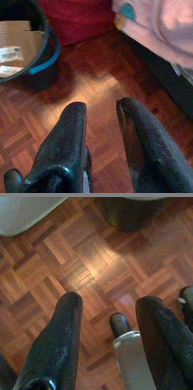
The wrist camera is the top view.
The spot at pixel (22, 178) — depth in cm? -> Estimated at 65.6 centimetres.
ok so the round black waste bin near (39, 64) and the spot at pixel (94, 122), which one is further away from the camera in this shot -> The spot at pixel (94, 122) is further away.
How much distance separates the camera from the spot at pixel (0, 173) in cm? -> 71.0 centimetres, roughly.
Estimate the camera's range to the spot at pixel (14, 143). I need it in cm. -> 73.0 centimetres.
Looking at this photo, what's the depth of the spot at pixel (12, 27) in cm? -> That's 60.9 centimetres.
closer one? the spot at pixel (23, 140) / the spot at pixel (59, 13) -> Pretty sure it's the spot at pixel (59, 13).
